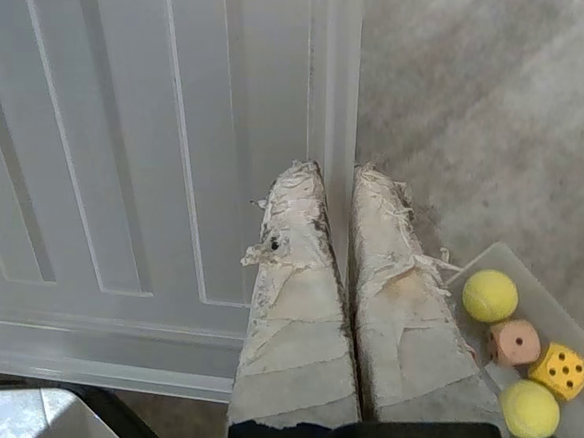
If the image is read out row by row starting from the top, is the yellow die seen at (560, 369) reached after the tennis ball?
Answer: yes
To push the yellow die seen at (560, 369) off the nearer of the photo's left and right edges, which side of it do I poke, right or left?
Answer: left
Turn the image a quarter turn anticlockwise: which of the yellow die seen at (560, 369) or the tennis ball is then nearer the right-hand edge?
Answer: the yellow die
